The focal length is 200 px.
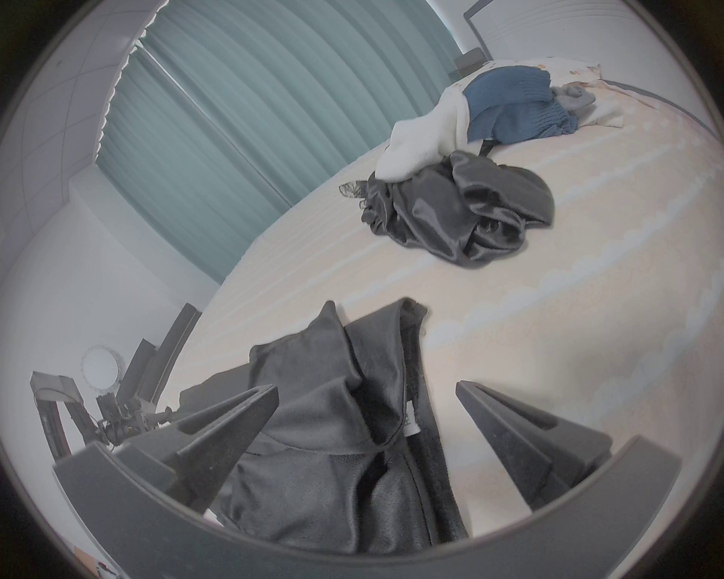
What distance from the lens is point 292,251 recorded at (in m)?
0.506

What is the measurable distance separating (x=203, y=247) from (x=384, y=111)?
2.257m

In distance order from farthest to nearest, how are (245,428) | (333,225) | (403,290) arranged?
(333,225)
(403,290)
(245,428)

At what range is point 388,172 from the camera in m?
0.239

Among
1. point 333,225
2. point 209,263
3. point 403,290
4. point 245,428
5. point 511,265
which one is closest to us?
point 245,428

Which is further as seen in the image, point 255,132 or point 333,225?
point 255,132

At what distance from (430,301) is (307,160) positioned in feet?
5.226

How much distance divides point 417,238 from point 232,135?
71.60 inches

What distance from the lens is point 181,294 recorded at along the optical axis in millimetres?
1801

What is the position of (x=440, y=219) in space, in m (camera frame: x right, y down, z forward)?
(0.066, -0.059, 0.153)

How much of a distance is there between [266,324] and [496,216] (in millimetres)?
354

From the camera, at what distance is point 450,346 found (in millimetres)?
120

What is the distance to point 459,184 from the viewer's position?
145mm

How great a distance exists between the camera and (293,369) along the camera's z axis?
18.6 cm

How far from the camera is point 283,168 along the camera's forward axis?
52.65 inches

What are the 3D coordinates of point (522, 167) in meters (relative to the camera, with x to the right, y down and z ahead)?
(0.188, -0.143, 0.164)

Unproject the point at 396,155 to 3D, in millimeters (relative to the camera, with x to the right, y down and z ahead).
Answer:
(47, -180, 229)

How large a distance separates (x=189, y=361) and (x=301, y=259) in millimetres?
646

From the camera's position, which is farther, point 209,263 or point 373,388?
point 209,263

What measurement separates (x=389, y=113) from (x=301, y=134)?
0.641 m

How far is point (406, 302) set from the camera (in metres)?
0.143

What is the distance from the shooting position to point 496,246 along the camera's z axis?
0.127 m

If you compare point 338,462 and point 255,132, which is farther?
point 255,132
